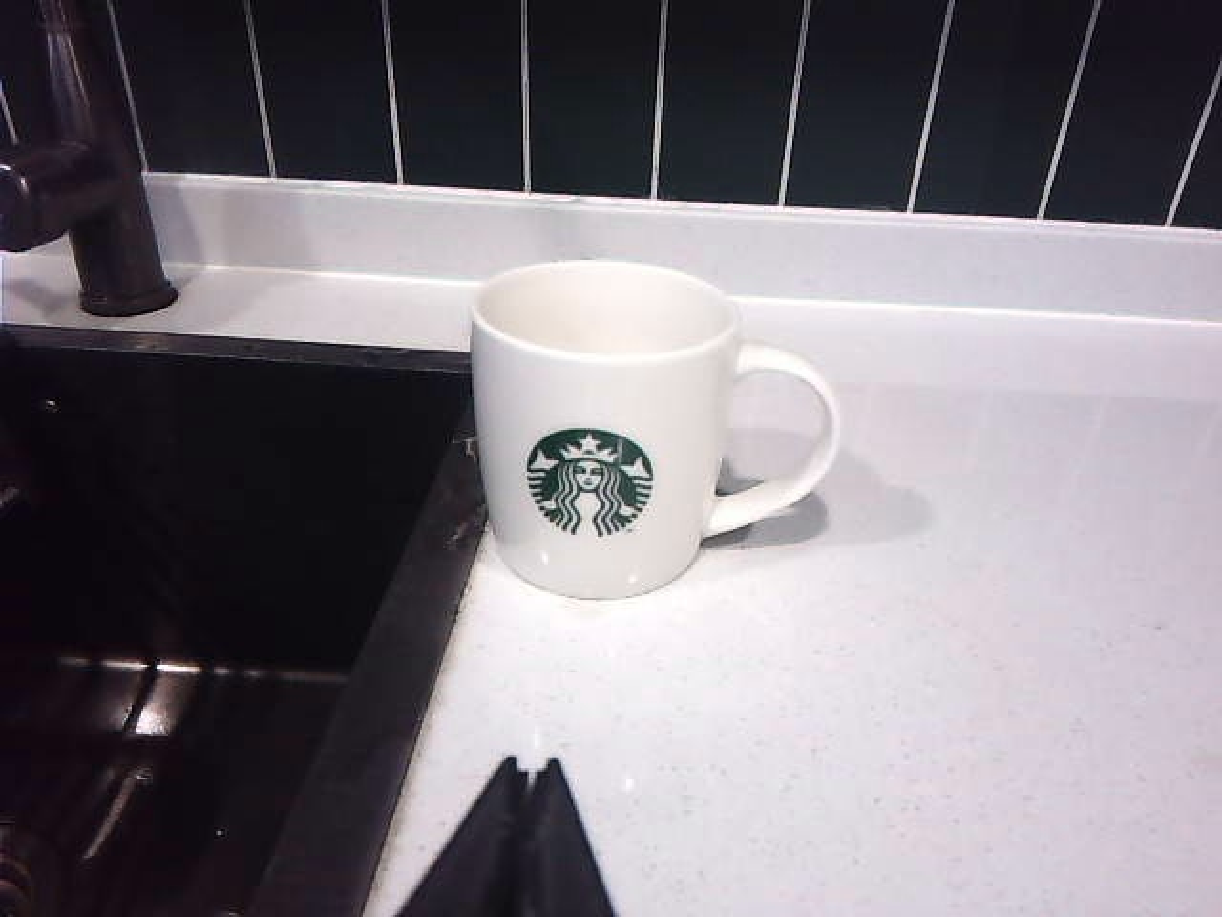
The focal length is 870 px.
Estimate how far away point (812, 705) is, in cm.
25.6
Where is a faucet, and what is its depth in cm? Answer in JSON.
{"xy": [86, 172], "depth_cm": 43.7}
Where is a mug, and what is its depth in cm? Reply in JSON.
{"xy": [606, 430], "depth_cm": 25.4}
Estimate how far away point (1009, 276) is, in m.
0.53
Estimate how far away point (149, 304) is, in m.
0.49
